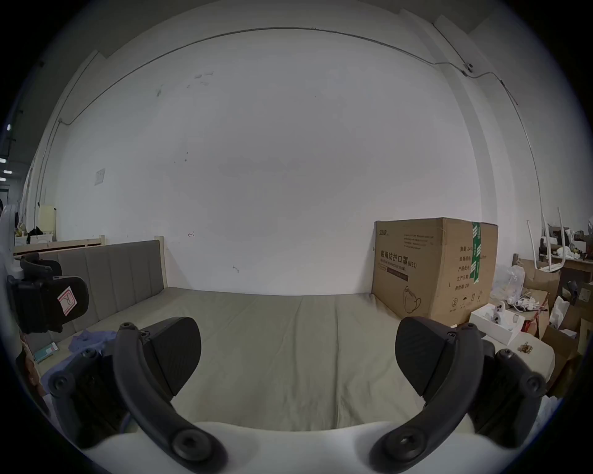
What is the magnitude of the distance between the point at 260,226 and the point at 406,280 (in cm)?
88.5

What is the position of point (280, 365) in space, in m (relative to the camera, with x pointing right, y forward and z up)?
(-0.050, 0.459, -0.404)

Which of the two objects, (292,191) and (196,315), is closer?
(196,315)

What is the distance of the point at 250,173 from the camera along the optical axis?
1065 mm

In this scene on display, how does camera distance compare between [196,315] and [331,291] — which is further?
[331,291]

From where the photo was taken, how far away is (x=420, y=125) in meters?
1.041

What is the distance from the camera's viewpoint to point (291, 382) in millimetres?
383

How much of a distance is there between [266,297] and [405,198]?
117.6 cm

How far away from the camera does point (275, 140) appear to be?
1056mm

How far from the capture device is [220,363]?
1.409ft

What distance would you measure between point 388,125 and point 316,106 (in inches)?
22.41

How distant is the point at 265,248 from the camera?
1.092 metres

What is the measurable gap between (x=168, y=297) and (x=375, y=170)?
160.4 cm

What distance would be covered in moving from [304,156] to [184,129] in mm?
980

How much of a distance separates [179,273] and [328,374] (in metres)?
1.162

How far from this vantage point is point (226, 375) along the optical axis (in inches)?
15.11

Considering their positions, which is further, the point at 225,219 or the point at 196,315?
the point at 225,219

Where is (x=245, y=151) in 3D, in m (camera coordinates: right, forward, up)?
(-0.344, 1.055, 0.572)

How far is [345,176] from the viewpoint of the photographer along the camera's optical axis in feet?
3.544

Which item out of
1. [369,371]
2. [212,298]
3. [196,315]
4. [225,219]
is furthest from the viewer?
[225,219]

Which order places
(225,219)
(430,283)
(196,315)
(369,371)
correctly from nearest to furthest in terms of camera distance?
(369,371)
(430,283)
(196,315)
(225,219)

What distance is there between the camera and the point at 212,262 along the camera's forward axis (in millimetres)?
1084

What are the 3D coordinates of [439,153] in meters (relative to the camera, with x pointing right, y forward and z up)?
(1.220, 1.058, 0.714)
